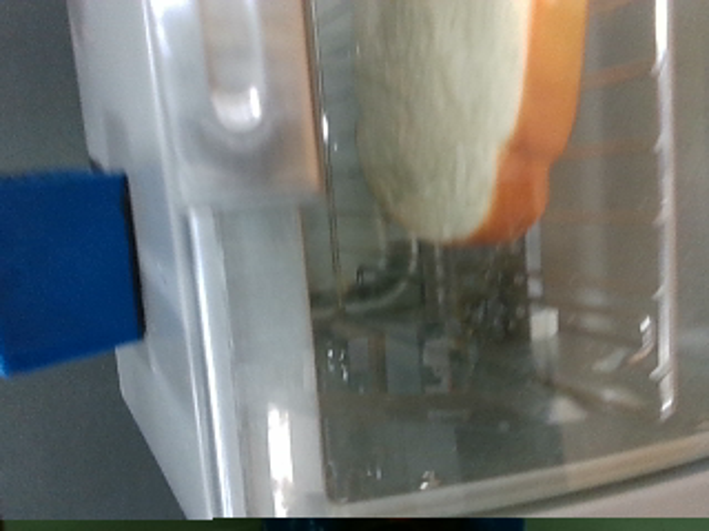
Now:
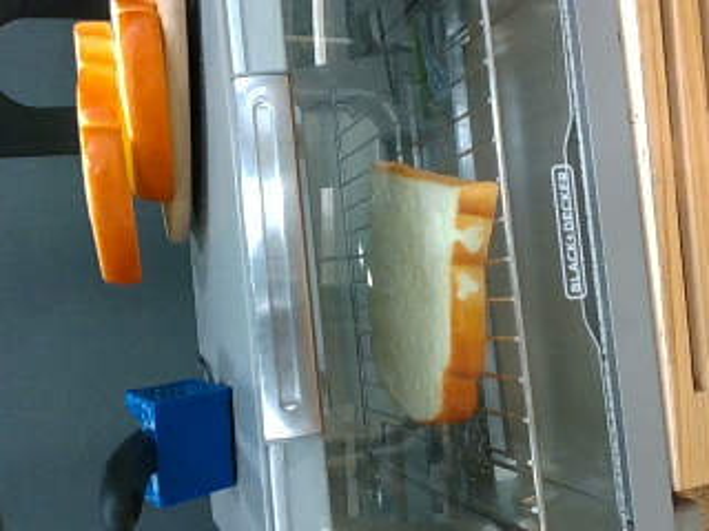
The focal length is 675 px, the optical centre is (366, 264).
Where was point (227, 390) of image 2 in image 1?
[119, 179]
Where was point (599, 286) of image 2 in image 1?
out of view
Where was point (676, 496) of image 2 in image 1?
out of view
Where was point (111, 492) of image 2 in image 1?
out of view
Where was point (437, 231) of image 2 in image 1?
out of view
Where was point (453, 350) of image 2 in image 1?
[523, 104]
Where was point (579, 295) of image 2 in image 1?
out of view
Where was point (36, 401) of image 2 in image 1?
out of view
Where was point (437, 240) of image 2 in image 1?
out of view
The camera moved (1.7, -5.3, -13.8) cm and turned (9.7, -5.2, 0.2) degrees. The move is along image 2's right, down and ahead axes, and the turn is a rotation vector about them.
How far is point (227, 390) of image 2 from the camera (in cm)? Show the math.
Match in image 1: (119, 179)
Lens distortion: small
Corrected for the turn = (119, 179) rotated by (-9.7, 5.2, -0.2) degrees = (188, 295)
Disparity in y = 295 - 390 = -95 px
Pixels from centre = 295 - 264 = 31 px
Depth = (focal length * move down - pixels from centre * move ahead) / disparity = (675 * (-5.3) - 31 * (-13.8)) / (-95) = (-3577.5 - (-427.8)) / (-95) = -3149.7 / (-95) = 33.2 cm
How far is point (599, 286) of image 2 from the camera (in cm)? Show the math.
Match in image 1: out of view, so can't triangulate
Depth by eye ≈ 31.8 cm
